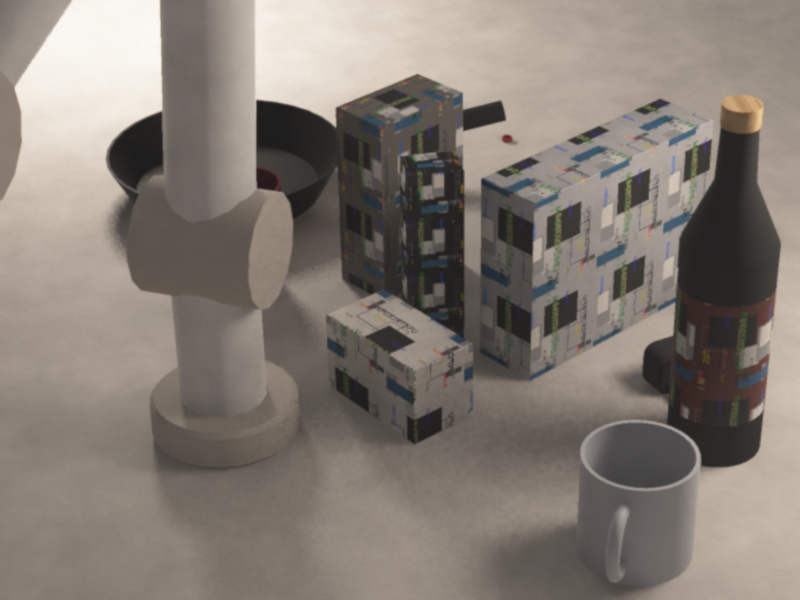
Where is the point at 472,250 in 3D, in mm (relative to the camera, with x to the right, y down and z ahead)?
(70, -47, 1778)

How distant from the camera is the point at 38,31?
1192 mm

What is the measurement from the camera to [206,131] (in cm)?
136.8

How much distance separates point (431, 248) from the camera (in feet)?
5.085

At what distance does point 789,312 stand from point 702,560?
1.211ft

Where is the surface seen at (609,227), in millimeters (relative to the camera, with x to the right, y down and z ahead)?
(178, -62, 1576)

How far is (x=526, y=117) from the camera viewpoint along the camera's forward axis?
2.025 metres

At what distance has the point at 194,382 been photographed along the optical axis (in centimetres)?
147.6

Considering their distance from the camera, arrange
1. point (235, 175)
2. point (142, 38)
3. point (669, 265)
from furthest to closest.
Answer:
1. point (142, 38)
2. point (669, 265)
3. point (235, 175)

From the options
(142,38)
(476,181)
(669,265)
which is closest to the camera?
(669,265)

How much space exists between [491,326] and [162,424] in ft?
0.989

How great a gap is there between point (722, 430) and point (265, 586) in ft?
1.249

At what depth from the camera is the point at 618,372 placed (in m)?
1.594

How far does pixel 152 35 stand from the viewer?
223.5 centimetres

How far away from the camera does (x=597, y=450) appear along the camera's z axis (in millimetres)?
1380

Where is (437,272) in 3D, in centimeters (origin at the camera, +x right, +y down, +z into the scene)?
(3.2, -2.3, 156.3)

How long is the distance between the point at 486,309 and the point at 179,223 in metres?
0.315

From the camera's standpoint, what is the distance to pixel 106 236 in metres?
1.814

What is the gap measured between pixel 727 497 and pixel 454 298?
0.294 metres

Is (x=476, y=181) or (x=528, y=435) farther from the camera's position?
(x=476, y=181)

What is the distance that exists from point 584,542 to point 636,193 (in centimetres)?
35.3

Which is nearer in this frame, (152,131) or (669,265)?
(669,265)

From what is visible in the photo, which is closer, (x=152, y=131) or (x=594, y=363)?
(x=594, y=363)
